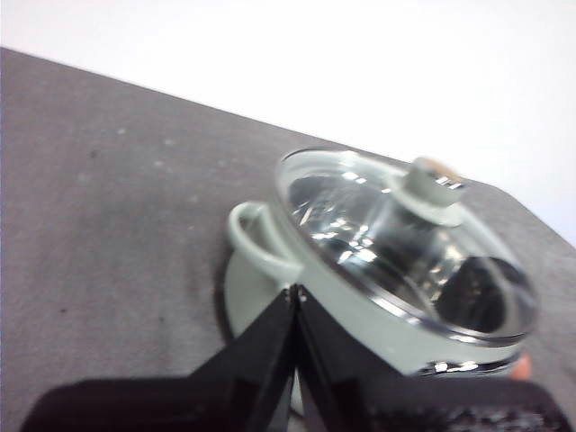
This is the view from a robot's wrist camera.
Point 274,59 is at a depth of 0.79m.
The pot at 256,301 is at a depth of 0.30m.
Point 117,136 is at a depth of 0.56m.
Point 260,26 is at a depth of 0.75m.
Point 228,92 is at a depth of 0.80m.
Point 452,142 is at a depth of 1.05m.
